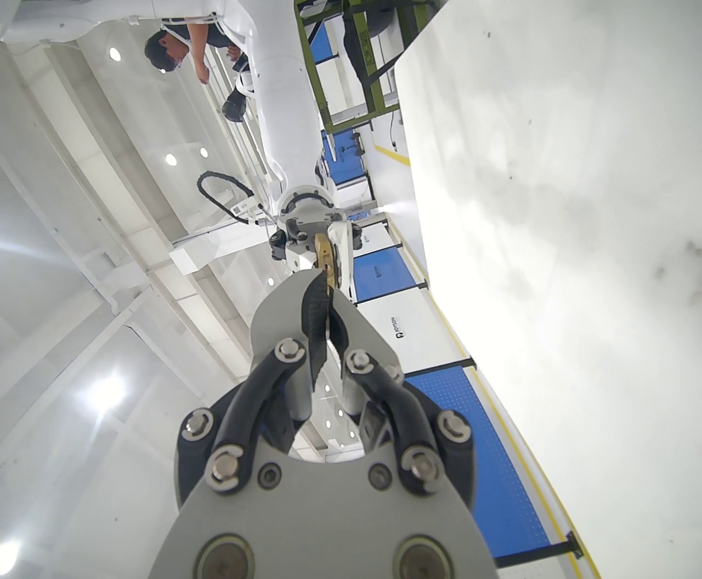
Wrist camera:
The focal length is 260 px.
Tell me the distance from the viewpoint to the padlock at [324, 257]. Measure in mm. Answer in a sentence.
The padlock at [324, 257] has a depth from the camera of 191 millimetres.

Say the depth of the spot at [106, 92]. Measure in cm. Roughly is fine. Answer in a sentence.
Seen from the camera, the spot at [106, 92] lies at a depth of 334 centimetres.

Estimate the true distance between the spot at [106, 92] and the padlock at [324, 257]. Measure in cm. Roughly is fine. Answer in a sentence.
Taking depth into account, the spot at [106, 92] and the padlock at [324, 257] are 524 centimetres apart.

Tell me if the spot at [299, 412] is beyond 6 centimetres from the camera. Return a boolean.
True

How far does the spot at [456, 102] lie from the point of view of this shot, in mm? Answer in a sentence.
The spot at [456, 102] appears at a camera distance of 331 millimetres.

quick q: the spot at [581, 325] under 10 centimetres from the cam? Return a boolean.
False

